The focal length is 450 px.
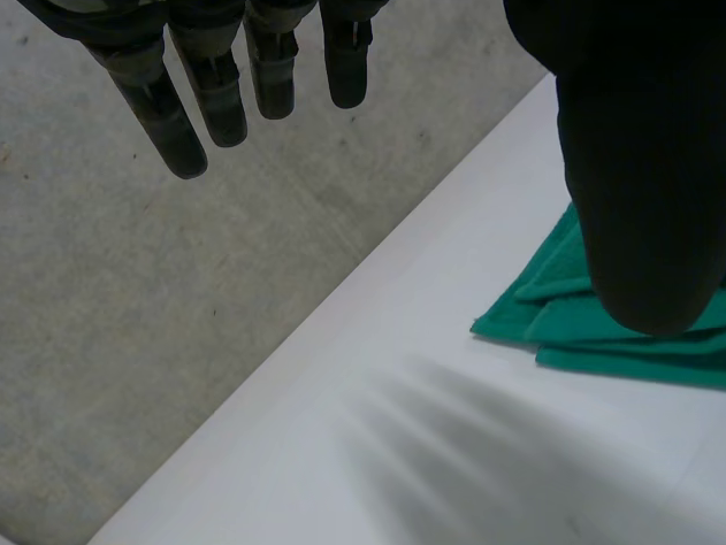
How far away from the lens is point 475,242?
479 millimetres

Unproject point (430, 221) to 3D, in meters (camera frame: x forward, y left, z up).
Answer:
(0.631, -0.094, 0.071)

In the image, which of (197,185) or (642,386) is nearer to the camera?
(642,386)

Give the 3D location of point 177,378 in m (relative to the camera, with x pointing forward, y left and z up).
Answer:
(0.617, 0.255, -0.146)

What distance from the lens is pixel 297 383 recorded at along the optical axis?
20.25 inches

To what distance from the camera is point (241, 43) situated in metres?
0.624

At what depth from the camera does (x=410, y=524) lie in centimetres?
25.3

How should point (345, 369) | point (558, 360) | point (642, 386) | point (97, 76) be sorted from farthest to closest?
1. point (97, 76)
2. point (345, 369)
3. point (558, 360)
4. point (642, 386)

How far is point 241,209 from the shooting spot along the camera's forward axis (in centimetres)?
63.7

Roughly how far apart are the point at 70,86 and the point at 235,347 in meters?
0.392

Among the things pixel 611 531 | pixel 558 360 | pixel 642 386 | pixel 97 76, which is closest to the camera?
pixel 611 531

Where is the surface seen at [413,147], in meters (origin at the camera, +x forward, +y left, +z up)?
(0.731, -0.082, 0.202)

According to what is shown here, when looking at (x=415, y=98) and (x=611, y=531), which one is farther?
(x=415, y=98)

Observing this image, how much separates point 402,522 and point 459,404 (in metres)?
0.084

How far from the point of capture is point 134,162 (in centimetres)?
58.5

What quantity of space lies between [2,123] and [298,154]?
1.173 ft

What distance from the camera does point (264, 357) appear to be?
657 millimetres

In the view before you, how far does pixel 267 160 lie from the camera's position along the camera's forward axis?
647 mm

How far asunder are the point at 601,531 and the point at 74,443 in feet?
2.041

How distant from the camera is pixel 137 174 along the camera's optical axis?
0.587 meters

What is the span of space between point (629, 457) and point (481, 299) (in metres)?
0.195

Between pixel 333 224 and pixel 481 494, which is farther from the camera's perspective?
pixel 333 224

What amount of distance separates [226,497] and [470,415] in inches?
10.43
